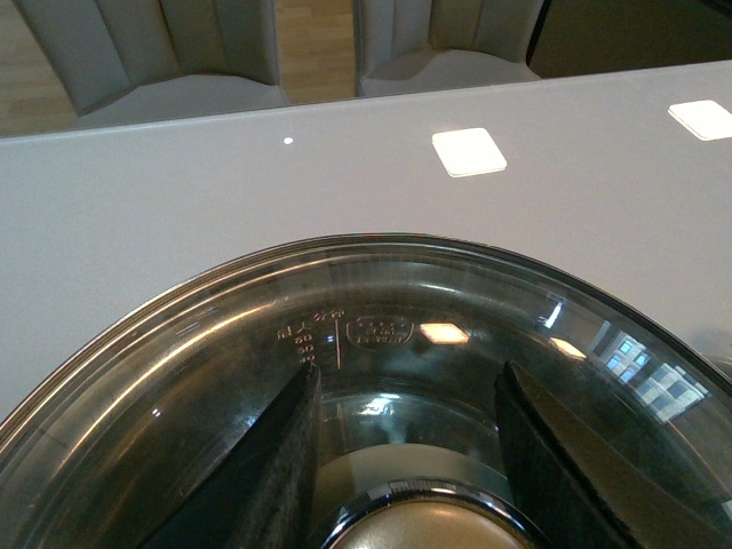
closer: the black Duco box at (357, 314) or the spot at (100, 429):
can't see any black Duco box
the spot at (203, 48) ↔ the lid knob at (419, 528) distance:
1185 millimetres
Distance (the spot at (705, 371), the spot at (264, 284)):
145 millimetres
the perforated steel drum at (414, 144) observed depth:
perforated steel drum not found
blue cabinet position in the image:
blue cabinet not found
